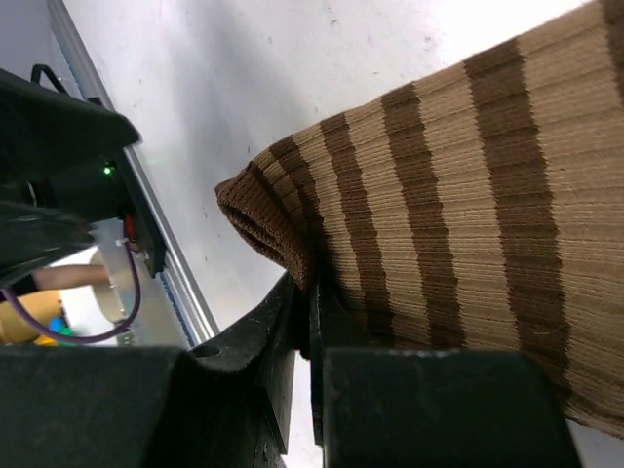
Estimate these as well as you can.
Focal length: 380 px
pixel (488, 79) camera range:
7.7 cm.
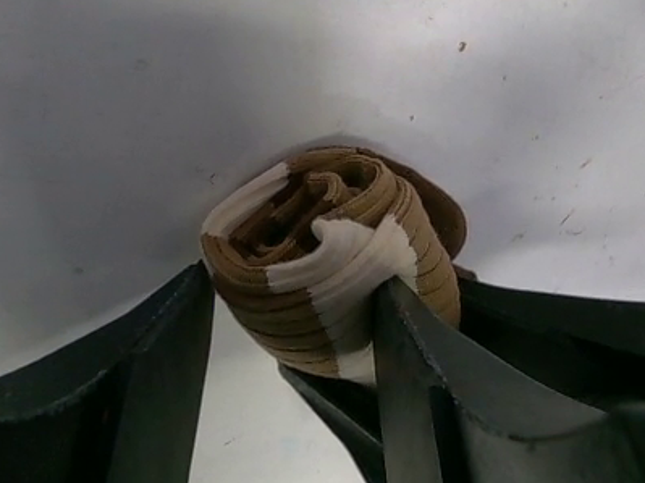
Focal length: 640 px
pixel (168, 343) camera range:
10.6 cm.
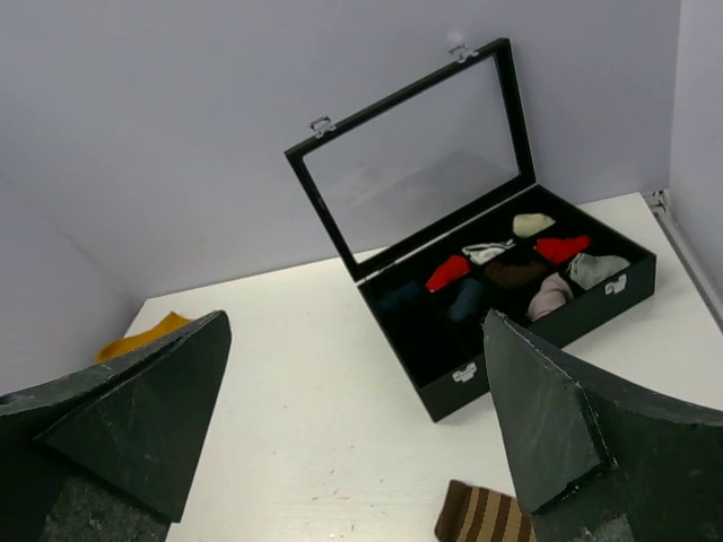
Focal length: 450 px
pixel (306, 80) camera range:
68.5 cm.
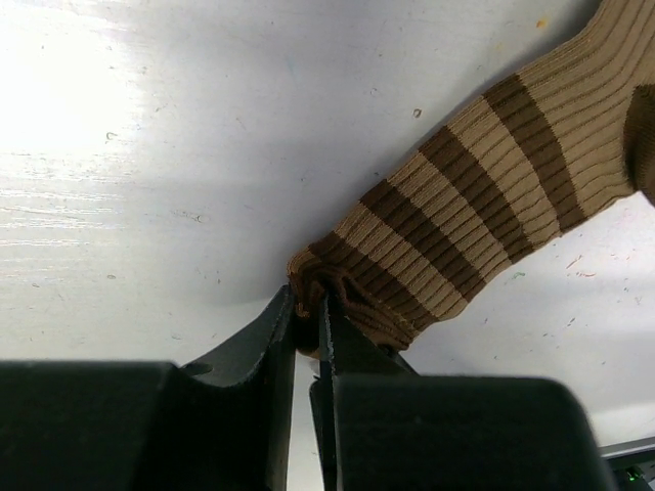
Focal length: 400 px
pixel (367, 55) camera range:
11.0 cm.
